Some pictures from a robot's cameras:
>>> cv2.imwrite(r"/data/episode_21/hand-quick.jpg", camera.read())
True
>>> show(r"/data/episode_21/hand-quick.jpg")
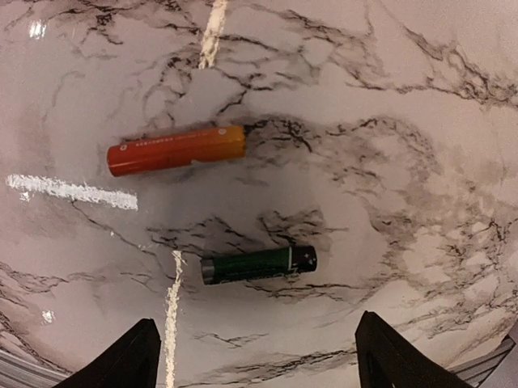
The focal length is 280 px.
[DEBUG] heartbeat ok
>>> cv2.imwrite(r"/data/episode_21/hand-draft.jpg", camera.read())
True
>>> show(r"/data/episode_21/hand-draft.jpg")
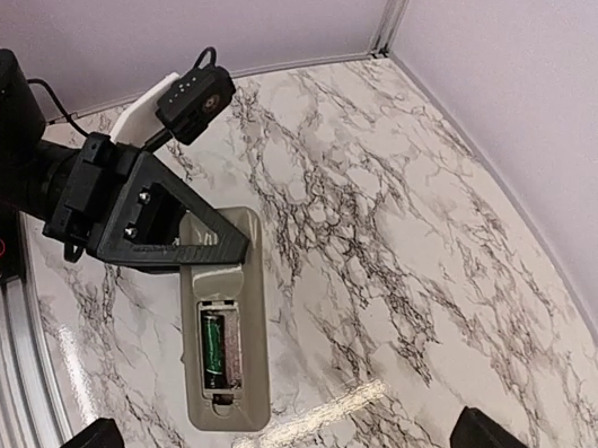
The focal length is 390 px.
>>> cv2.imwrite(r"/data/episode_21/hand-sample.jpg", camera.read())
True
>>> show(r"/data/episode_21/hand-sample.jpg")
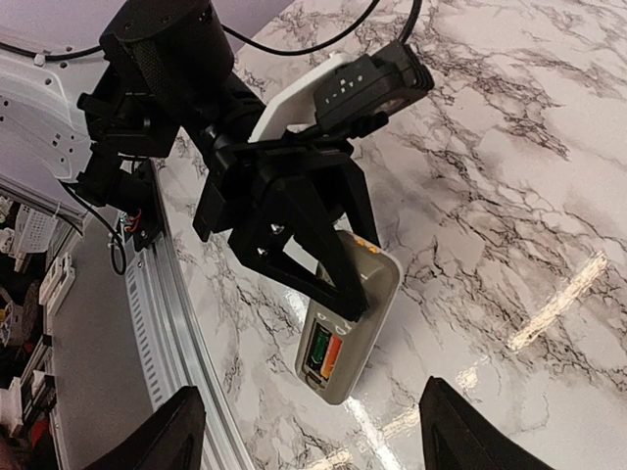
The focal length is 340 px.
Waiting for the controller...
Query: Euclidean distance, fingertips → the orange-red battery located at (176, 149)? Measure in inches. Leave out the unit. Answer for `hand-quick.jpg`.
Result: 2.7
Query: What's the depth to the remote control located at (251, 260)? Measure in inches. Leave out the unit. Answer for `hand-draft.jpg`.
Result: 8.6
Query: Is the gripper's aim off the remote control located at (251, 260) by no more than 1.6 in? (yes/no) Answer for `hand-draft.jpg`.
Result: Yes
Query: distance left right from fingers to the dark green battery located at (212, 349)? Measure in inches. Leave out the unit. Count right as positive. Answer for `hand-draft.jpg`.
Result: -1.6
